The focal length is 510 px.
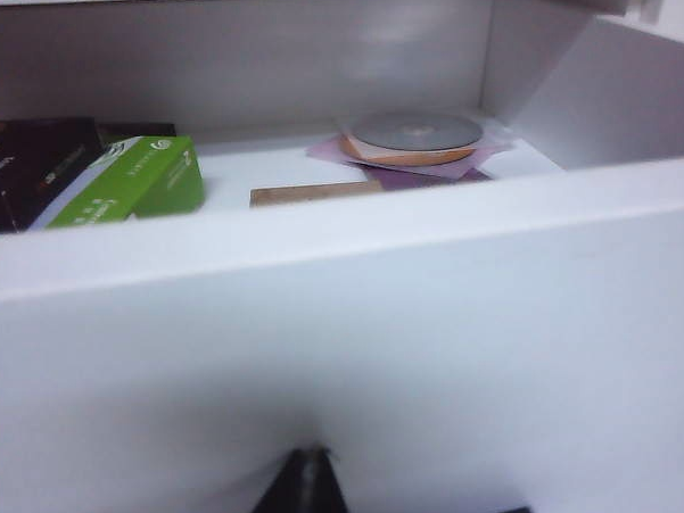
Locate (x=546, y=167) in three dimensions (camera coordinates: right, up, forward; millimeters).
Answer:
(163, 71, 407)

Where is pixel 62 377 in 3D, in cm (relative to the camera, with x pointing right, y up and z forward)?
(-4.4, -1.9, 8.4)

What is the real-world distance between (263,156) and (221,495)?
35.2 centimetres

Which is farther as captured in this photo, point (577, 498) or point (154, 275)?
point (577, 498)

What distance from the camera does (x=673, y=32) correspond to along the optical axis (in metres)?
0.309

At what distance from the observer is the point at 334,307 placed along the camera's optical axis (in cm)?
8.9

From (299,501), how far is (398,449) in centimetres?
3.2

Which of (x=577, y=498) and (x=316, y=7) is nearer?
(x=577, y=498)

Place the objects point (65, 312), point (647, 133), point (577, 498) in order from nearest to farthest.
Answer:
1. point (65, 312)
2. point (577, 498)
3. point (647, 133)

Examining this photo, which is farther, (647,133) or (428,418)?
(647,133)

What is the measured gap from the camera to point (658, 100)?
12.39 inches

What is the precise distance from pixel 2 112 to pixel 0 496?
1.385 ft

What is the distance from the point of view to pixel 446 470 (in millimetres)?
116

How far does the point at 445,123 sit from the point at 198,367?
42.2 centimetres

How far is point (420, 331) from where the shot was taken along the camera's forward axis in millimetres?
95

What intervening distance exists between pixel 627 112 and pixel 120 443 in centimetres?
36.2

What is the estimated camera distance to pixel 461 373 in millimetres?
101

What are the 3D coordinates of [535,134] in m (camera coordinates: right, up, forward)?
(0.167, 0.105, 0.444)

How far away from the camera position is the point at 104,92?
434 mm

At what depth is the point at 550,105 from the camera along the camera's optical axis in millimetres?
422

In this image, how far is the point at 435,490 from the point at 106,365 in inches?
3.03

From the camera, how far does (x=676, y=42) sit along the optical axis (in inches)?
11.65

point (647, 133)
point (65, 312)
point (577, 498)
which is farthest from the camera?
point (647, 133)
